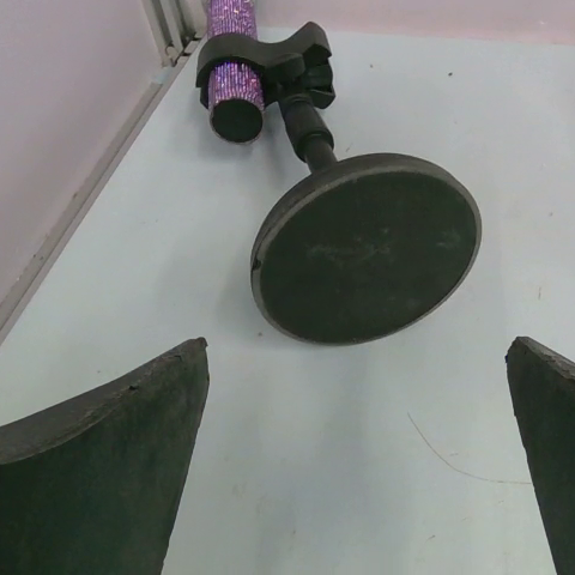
Question: After a 120 mm push forward along its pointing axis, is the end effector still shy of the purple glittery microphone? Write 1 for yes and 0 for no.
Answer: 1

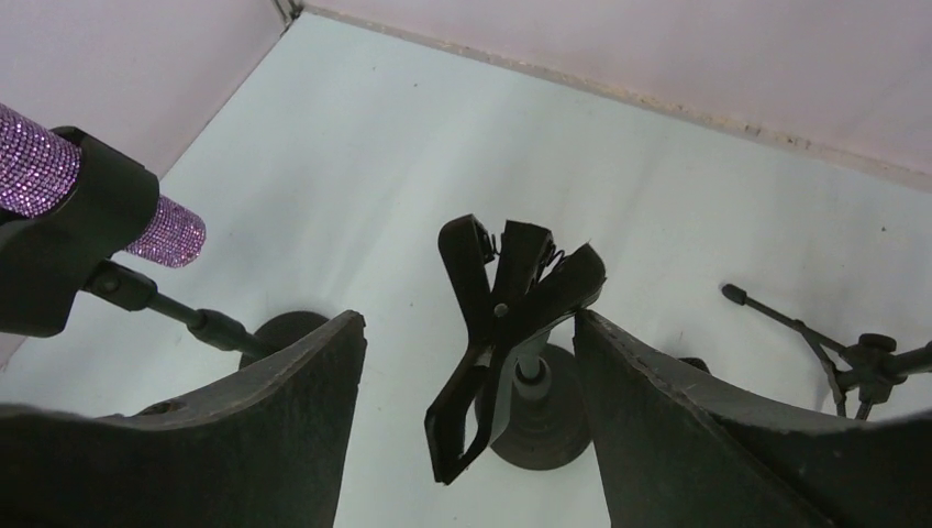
Question: After a 160 mm push forward along its pointing axis, is the end effector still shy of the tripod stand at (881,369)? Write 1 for yes and 0 for no.
Answer: 0

